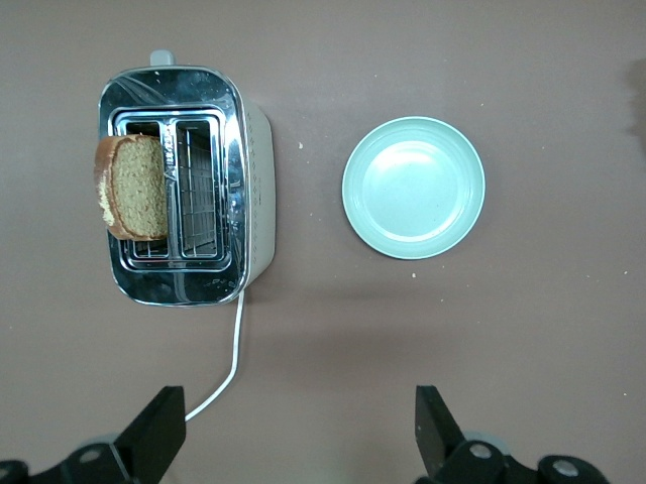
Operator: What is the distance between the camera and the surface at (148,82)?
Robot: 38.6 cm
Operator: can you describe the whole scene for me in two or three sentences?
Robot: a toaster with a slice of bread sticking out of one slot sits on the left of a plain surface, with its cord trailing down. an empty round plate is over to the right. two dark gripper fingers poke in from the bottom edge.
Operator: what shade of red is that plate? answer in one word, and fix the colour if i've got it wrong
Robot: turquoise
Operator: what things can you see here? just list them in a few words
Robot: toaster, bread, plate, power cord, gripper fingers
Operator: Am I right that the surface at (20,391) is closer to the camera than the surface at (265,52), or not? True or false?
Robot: false
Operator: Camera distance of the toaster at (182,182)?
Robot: 40.7 cm
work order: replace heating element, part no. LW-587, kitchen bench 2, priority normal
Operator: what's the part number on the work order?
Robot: LW-587
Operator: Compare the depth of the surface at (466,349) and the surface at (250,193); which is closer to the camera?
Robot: the surface at (250,193)
